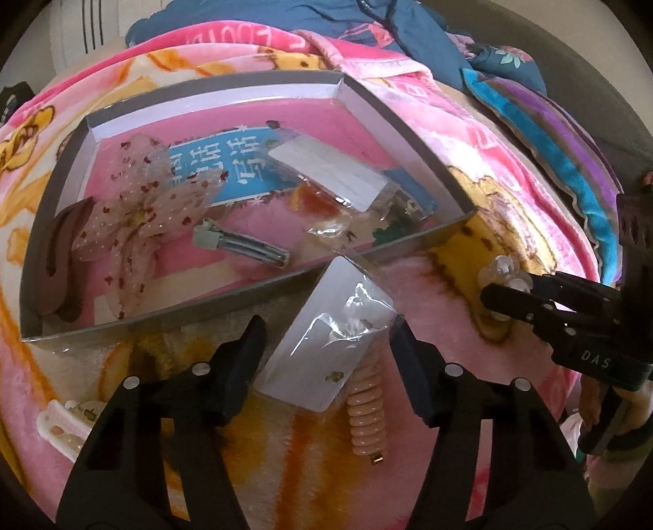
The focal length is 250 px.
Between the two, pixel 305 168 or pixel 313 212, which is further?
pixel 313 212

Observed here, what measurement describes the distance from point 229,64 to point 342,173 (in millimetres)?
291

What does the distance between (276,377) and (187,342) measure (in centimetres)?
5.3

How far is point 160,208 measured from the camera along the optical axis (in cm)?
11.2

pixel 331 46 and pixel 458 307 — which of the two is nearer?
pixel 458 307

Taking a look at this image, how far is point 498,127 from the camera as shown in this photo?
0.449m

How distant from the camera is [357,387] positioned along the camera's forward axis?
4.14 inches

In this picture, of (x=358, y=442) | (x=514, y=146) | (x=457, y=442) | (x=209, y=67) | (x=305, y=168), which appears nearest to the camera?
(x=457, y=442)

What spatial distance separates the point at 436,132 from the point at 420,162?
0.133m

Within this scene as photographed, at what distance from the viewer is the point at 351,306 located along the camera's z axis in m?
0.105

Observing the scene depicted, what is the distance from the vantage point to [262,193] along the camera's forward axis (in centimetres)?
16.6

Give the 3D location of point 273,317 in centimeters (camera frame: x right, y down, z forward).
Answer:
(-2.8, 3.0, 12.9)

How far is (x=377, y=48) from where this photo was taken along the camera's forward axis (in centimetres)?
35.8

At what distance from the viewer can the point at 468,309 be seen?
157 mm

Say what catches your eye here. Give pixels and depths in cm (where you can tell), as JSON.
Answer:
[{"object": "clear bag", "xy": [310, 367]}, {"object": "grey box", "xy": [163, 318], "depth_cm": 9.1}, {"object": "green clip", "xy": [241, 245], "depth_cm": 11.1}, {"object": "peach coil tie", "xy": [365, 412]}, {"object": "sheer flower bow", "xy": [135, 212], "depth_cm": 11.0}, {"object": "pearls", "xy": [504, 269], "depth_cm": 14.2}]

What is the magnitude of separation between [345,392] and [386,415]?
3.1cm

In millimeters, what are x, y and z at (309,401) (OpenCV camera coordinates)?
(-8, 64, 100)

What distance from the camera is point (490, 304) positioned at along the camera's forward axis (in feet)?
0.464
